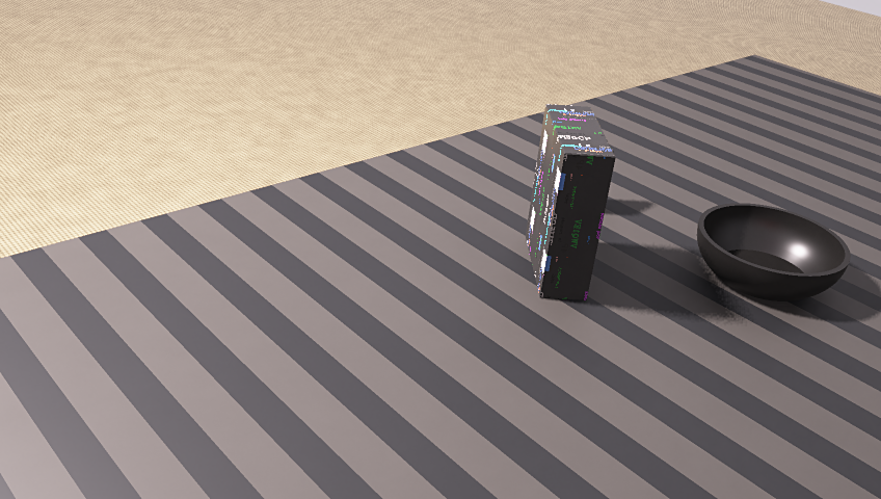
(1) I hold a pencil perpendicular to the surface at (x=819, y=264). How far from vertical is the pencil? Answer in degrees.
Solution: 53°
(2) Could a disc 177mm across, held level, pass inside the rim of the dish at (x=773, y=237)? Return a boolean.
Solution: false
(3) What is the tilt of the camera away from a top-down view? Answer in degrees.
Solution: 60°
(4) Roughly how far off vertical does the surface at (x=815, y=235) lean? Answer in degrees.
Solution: 11°
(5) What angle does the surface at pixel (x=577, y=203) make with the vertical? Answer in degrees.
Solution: 0°
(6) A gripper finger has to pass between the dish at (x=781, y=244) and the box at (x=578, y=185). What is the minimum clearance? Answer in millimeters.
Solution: 100mm
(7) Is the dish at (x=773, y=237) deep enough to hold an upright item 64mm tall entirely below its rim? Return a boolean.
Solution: false
